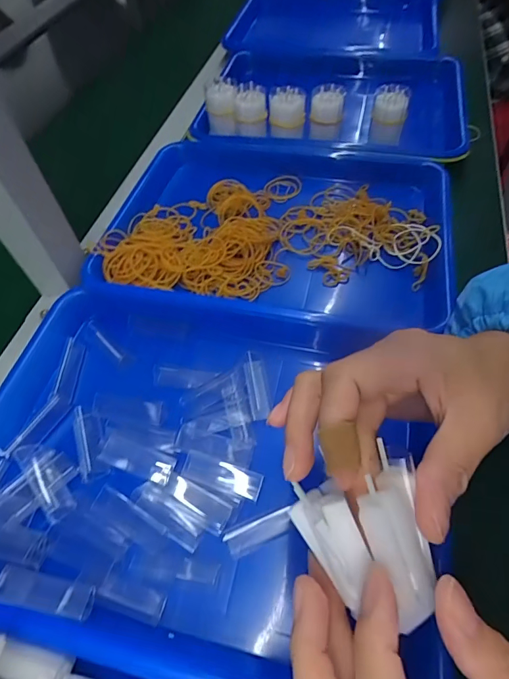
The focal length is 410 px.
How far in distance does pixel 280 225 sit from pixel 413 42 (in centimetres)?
62.6

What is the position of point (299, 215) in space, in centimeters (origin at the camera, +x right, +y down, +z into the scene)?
(4.7, -13.1, 43.1)

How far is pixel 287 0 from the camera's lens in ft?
2.280

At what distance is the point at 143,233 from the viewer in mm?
412

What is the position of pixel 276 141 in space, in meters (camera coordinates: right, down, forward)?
(0.026, -0.230, 0.477)

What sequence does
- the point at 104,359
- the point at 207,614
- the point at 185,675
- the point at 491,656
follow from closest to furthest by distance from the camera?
the point at 491,656 → the point at 185,675 → the point at 207,614 → the point at 104,359

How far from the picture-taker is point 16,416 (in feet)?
1.064

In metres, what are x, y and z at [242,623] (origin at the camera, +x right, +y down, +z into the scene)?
(-0.007, 0.171, 0.247)

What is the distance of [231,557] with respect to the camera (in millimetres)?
264

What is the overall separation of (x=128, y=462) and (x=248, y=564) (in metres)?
0.109

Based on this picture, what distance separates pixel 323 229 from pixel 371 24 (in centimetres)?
56.7

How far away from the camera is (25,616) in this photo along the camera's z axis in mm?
229

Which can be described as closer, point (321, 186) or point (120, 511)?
point (120, 511)

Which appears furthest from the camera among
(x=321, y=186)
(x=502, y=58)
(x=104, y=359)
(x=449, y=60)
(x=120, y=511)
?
(x=502, y=58)

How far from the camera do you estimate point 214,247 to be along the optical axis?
15.20 inches

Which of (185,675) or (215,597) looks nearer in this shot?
(185,675)

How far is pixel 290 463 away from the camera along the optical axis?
0.194m

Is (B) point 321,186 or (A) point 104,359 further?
(B) point 321,186

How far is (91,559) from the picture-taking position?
0.852 ft

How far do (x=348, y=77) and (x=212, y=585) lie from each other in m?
0.656

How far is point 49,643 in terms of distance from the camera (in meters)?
0.223

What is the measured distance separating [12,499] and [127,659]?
0.128m

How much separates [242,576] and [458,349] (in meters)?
0.190
